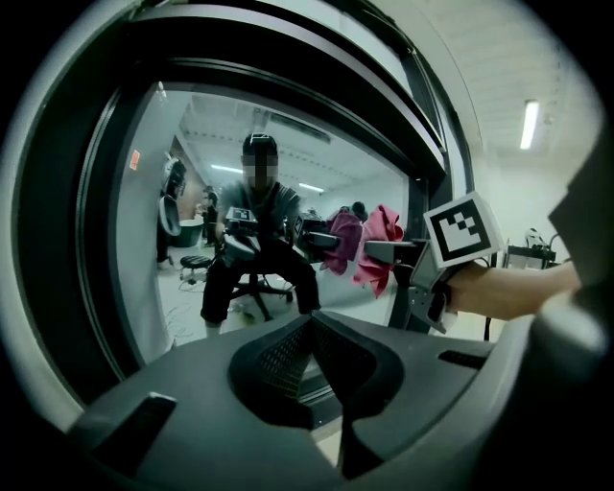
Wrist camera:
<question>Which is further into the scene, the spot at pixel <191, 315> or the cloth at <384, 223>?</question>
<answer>the spot at pixel <191, 315></answer>
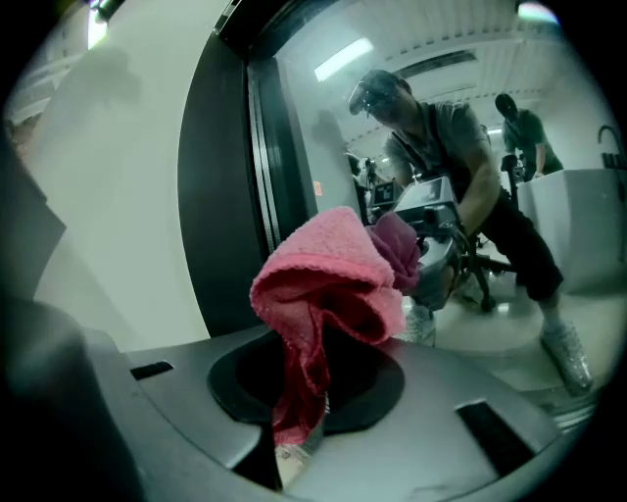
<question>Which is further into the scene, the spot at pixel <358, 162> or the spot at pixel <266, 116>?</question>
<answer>the spot at pixel <358, 162></answer>
